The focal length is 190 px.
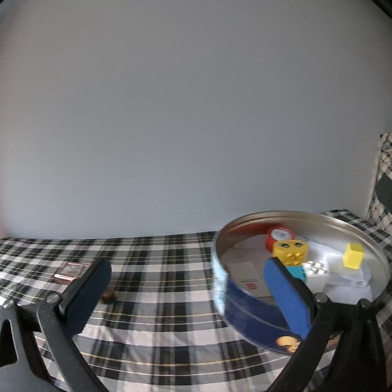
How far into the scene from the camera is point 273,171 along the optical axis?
401 millimetres

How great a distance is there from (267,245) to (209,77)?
35.2 centimetres

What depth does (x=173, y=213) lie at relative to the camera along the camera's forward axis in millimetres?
397

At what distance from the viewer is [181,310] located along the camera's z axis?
197mm

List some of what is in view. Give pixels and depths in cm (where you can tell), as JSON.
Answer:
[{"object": "checked tablecloth", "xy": [161, 331], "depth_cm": 16.1}, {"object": "yellow cube", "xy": [353, 255]}, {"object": "white studded brick", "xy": [315, 271], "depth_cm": 17.7}, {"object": "yellow face brick", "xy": [289, 250], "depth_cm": 24.6}, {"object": "round blue tin", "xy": [252, 313], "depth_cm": 12.8}, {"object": "small brown-pink box", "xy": [70, 271], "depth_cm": 21.0}]

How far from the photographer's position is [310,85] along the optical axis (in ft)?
1.16

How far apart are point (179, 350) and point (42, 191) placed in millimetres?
458

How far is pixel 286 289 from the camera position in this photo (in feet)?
0.25

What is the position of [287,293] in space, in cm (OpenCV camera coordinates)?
(4.6, 4.7, 7.3)

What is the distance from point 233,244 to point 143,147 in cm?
25.5

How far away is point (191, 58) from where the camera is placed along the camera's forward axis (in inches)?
12.32

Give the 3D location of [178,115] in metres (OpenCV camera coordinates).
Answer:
(-0.035, -0.164, 0.348)

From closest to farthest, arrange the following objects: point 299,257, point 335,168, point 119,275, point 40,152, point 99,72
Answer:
point 299,257
point 119,275
point 99,72
point 40,152
point 335,168

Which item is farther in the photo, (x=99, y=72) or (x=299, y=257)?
(x=99, y=72)

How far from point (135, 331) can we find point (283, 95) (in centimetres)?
51.6

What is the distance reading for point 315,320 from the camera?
4.8 centimetres

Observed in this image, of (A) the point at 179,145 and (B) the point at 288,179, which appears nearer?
(A) the point at 179,145

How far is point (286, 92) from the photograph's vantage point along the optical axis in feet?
1.16
